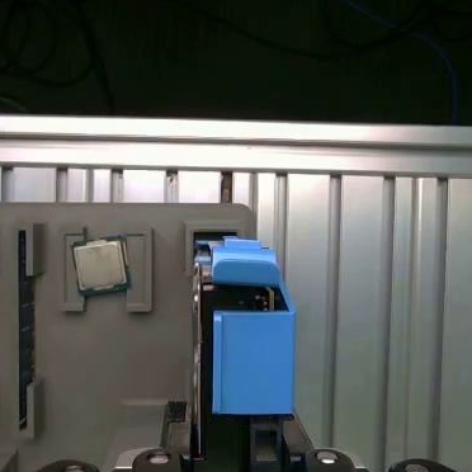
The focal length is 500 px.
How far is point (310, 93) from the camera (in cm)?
118.7
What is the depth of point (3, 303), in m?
0.354
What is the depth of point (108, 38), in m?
1.172
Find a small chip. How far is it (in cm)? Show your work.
Location: (102, 265)
Edges: (98, 240), (104, 291)
Size in pixels = √((104 − 98)² + (291 − 240)²) = 51 px
Physical size ≈ 3.5 cm
Depth = focal length × physical size / size in pixels = 500 × 3.5 / 51 = 34.3 cm
